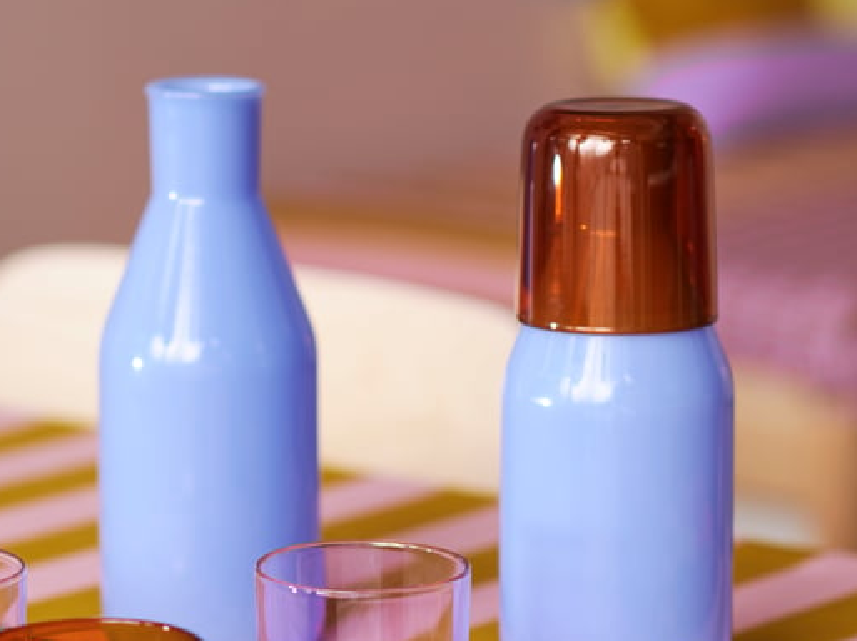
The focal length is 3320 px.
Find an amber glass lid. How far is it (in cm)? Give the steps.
Position in the image: (617, 217)
Opposite edges: (613, 99), (620, 333)
Apparent span = sqrt((620 - 613)^2 + (333 - 99)^2) = 234 px
Actual span ≈ 9.3 cm
Distance = focal length * actual span / apparent span = 3320 * 9.3 / 234 = 131.9 cm
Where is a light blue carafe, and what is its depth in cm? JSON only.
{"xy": [615, 409], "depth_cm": 132.6}
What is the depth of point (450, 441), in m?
1.922
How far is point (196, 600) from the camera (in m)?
1.417
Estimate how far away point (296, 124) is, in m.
4.093
